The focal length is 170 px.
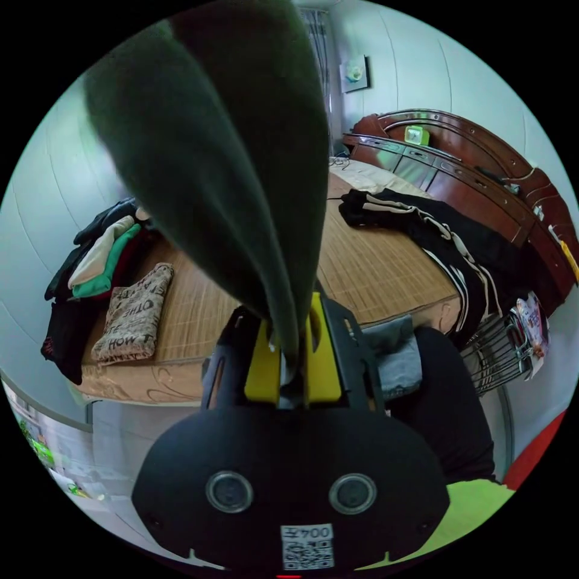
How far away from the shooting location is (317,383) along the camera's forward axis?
66 millimetres

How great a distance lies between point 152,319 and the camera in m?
0.392

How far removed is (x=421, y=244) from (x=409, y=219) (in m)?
0.152

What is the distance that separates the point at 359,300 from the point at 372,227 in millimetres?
429

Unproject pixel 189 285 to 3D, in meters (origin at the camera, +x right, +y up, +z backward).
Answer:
(-0.364, 0.033, -0.534)

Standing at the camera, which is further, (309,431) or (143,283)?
(143,283)

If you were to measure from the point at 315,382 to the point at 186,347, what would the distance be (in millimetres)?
442

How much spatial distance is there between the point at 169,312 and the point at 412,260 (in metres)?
0.850

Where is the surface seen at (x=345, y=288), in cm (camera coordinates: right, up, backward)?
(14.9, 1.8, -46.0)

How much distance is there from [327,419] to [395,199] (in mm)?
1152

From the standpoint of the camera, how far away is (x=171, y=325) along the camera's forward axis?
43.0 cm

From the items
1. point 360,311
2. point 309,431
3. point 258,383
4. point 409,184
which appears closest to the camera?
point 309,431

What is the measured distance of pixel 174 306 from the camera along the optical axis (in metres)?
0.479

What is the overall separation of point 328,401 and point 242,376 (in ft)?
0.126

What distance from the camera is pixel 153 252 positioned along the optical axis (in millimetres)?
728

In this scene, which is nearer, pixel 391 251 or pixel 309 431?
pixel 309 431

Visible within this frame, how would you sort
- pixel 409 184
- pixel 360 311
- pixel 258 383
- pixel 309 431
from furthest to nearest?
pixel 409 184, pixel 360 311, pixel 258 383, pixel 309 431

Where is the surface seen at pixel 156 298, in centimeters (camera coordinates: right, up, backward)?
(-43.5, -1.1, -44.0)

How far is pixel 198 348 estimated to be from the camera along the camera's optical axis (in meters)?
0.381

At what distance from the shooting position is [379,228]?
0.660 meters

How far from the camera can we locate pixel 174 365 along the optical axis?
0.357m

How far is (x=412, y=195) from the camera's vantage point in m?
0.791
